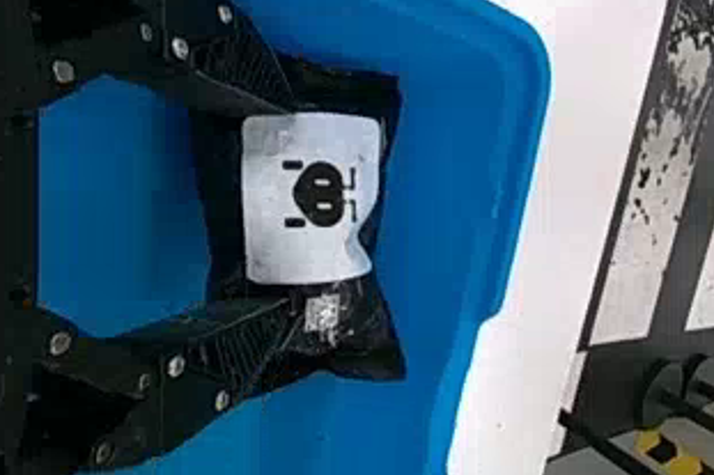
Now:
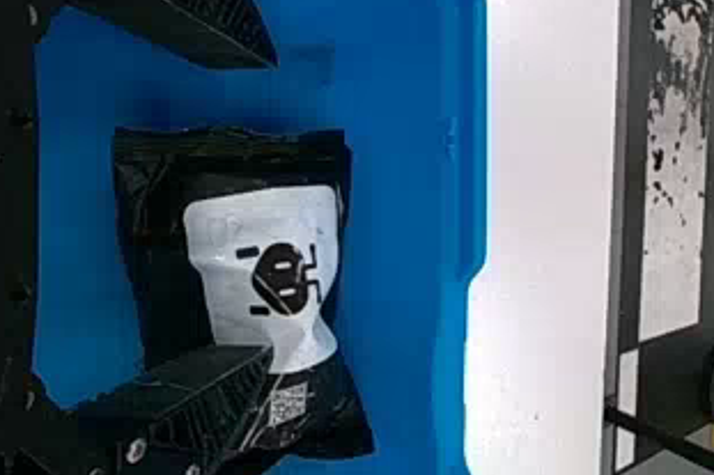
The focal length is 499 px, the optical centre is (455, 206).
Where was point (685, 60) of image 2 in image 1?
[689, 87]
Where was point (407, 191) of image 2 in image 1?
[442, 228]
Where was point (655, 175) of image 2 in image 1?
[638, 192]
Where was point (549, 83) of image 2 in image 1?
[573, 130]
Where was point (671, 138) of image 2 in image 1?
[660, 160]
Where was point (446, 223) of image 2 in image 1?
[473, 266]
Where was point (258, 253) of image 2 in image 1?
moved
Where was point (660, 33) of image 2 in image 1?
[672, 56]
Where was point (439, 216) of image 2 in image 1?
[468, 259]
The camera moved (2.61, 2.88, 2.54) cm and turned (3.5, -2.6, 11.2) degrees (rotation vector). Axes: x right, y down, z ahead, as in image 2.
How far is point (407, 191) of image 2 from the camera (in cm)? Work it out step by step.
Same point in image 1: (442, 228)
Lens distortion: small
Corrected for the turn = (442, 228) rotated by (-3.5, 2.6, -11.2) degrees = (472, 258)
Parallax in y = 258 − 191 = 67 px
Pixels from centre = 258 − 206 = 52 px
Depth = (focal length × move down − pixels from centre × move ahead) / parallax = (499 × 2.88 − 52 × 2.54) / 67 = (1437.12 − 132.08) / 67 = 1305.04 / 67 = 19.5 cm
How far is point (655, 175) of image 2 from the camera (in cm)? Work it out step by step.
Same point in image 1: (638, 192)
Lens distortion: small
Corrected for the turn = (638, 192) rotated by (-3.5, 2.6, -11.2) degrees = (660, 184)
Parallax in y = 184 − 175 = 9 px, too small to triangulate
Depth by eye ≈ 170.8 cm
